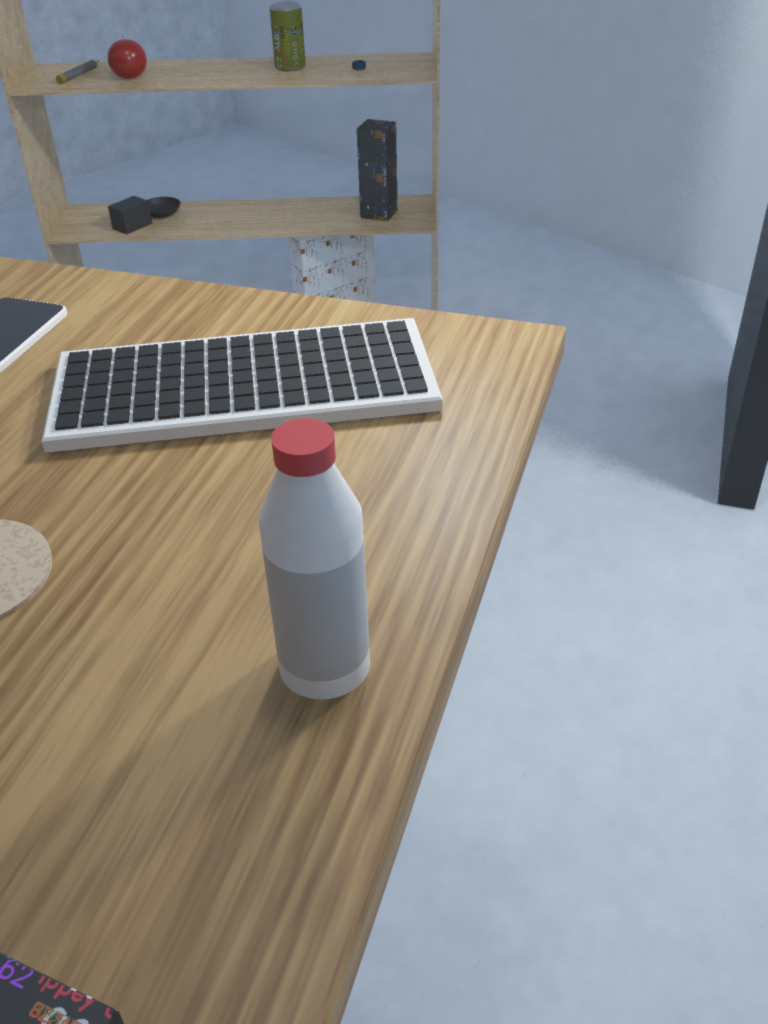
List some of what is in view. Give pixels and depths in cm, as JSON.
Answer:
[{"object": "keyboard", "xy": [238, 384], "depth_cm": 77.4}]

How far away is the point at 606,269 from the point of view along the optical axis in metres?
2.758

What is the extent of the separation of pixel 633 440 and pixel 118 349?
1510 millimetres

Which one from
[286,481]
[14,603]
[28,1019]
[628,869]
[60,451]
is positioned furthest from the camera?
[628,869]

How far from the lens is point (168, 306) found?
2.997ft

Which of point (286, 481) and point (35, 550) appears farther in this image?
point (35, 550)

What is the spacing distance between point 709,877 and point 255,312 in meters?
0.983

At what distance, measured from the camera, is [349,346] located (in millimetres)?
815

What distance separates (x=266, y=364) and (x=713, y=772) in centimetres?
102.7

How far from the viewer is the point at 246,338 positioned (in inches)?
32.66

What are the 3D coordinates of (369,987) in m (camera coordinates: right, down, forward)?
(-0.018, 0.596, 1.240)

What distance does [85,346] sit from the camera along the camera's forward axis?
860 mm

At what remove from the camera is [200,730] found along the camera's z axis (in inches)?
21.07

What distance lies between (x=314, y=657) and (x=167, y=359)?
371 mm

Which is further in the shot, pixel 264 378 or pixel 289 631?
pixel 264 378

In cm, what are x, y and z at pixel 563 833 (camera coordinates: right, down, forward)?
(25.4, 45.5, 140.0)

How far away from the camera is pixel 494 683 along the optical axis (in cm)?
161.5

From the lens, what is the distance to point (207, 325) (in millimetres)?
884
